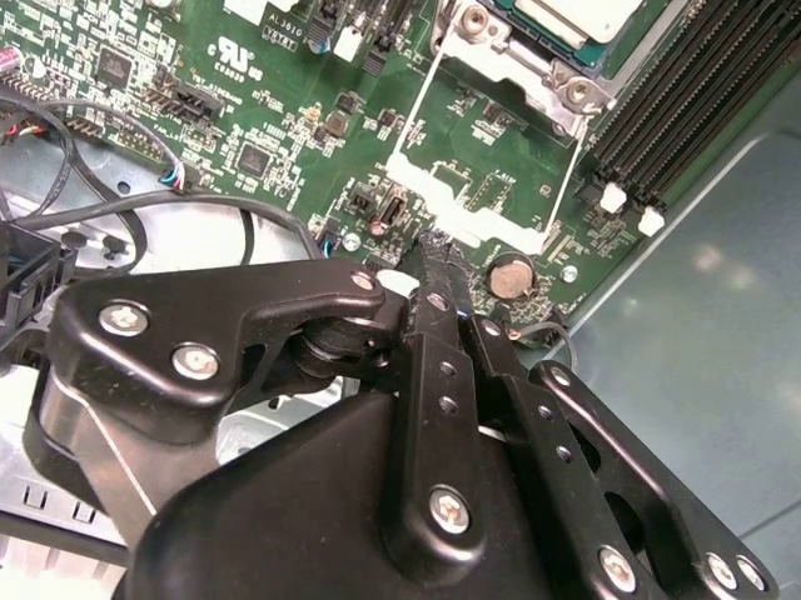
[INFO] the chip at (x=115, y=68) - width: 0.5 in
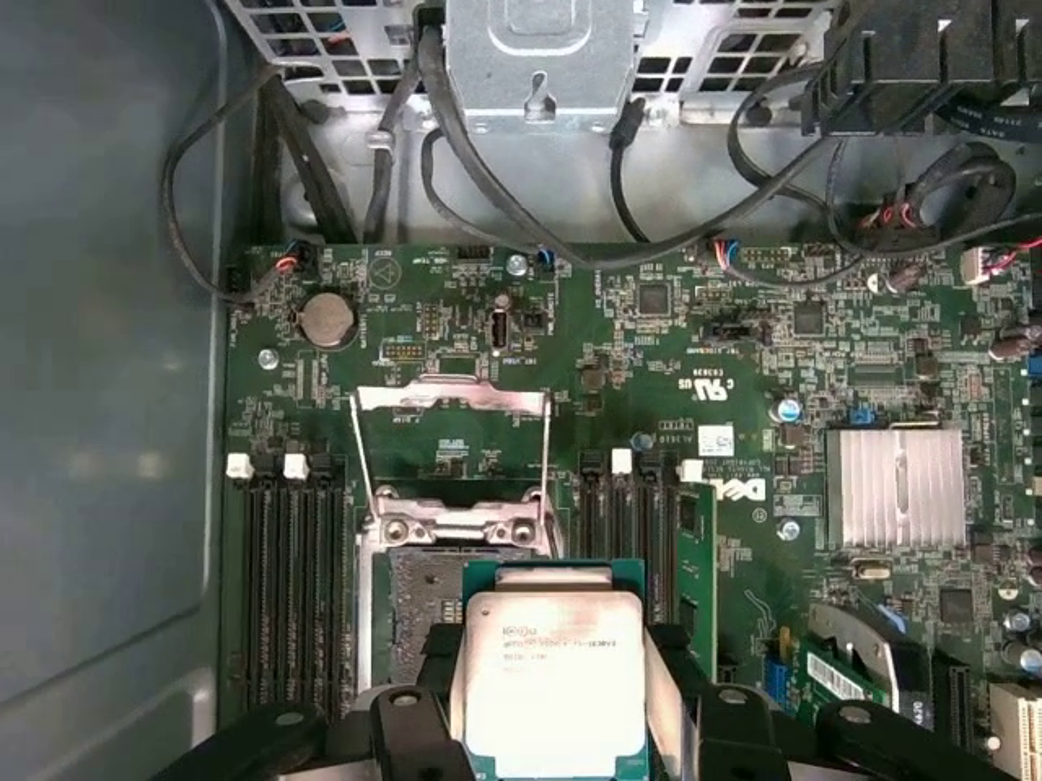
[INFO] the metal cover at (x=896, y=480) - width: 1.8 in
